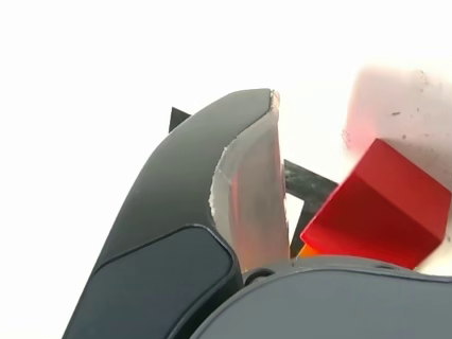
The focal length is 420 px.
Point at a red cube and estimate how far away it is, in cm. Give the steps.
Location: (380, 207)
Edges: (335, 188), (426, 256)
Span in pixels = sqrt((426 - 335)^2 + (256 - 188)^2) = 114 px
Actual span: about 4.0 cm
Depth = focal length * actual span / span in pixels = 420 * 4.0 / 114 = 14.7 cm
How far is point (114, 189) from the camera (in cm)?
28.0
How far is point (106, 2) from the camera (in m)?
0.231
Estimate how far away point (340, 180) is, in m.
0.200
